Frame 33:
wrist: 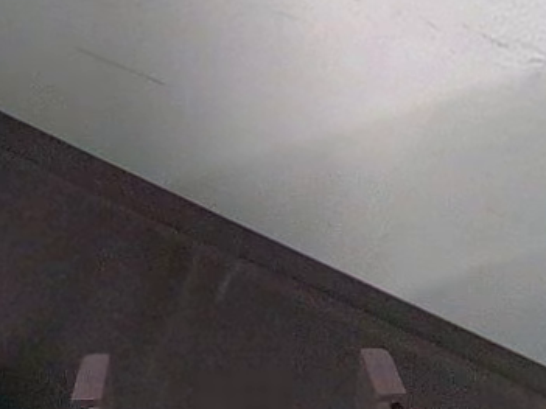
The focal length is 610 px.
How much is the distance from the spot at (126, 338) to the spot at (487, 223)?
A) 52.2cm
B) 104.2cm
A
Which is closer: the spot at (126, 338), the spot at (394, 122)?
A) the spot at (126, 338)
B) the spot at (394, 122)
A
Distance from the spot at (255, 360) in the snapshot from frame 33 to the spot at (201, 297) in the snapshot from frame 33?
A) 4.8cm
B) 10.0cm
A
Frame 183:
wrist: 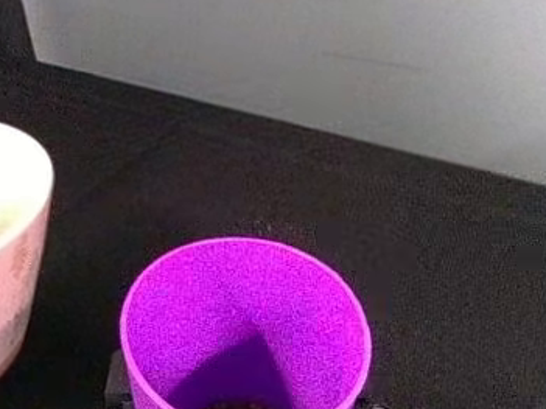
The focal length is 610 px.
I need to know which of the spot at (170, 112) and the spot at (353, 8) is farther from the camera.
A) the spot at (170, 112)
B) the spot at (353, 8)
B
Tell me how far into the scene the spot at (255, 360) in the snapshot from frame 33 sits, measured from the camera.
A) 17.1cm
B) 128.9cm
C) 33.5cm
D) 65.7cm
C
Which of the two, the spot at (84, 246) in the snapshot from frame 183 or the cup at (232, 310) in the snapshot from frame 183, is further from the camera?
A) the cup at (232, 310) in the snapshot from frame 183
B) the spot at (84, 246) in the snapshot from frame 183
B
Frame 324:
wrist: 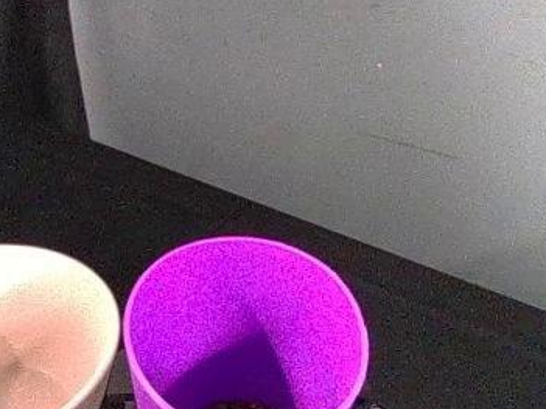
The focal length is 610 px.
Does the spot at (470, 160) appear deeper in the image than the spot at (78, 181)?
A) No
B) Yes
B
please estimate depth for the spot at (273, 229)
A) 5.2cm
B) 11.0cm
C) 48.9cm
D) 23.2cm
C
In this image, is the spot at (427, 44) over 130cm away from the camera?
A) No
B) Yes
A
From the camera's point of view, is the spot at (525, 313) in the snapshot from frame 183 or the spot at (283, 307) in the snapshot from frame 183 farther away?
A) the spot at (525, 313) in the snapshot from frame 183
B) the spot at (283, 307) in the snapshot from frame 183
A
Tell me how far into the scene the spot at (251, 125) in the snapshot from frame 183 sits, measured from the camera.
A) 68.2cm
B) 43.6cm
B
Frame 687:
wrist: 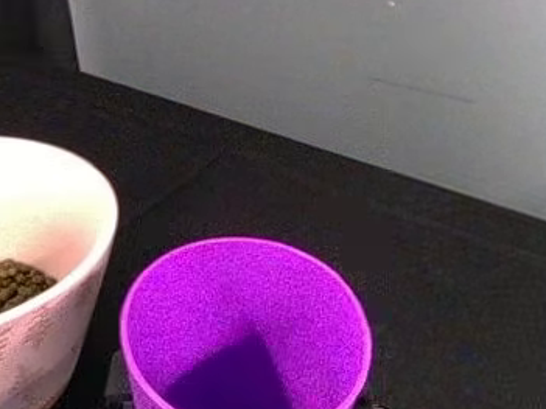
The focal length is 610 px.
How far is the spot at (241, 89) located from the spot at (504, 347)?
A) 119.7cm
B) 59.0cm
B
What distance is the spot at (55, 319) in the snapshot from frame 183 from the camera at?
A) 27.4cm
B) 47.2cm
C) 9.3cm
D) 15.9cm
A
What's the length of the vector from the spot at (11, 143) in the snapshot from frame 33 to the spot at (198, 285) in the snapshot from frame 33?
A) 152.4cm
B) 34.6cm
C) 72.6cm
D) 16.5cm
D
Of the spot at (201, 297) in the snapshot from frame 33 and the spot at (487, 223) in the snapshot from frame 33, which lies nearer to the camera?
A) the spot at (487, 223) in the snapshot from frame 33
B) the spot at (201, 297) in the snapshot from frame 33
B
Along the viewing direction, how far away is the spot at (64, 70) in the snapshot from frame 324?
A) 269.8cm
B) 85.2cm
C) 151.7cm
B
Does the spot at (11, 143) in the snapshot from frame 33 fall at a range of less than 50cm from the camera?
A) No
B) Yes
B
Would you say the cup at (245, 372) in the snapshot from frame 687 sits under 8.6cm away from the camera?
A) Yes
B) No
B
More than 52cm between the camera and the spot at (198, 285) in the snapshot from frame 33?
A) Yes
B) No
B
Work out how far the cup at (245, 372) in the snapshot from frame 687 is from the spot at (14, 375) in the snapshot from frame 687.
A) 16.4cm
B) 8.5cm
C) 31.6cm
B
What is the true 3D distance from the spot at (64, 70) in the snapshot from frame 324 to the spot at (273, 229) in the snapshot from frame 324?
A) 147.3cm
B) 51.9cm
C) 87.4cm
B
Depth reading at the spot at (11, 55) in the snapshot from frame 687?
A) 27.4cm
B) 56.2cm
B
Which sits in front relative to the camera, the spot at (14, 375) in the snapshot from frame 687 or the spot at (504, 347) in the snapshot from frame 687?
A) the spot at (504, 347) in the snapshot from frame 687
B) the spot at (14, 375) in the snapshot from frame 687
B
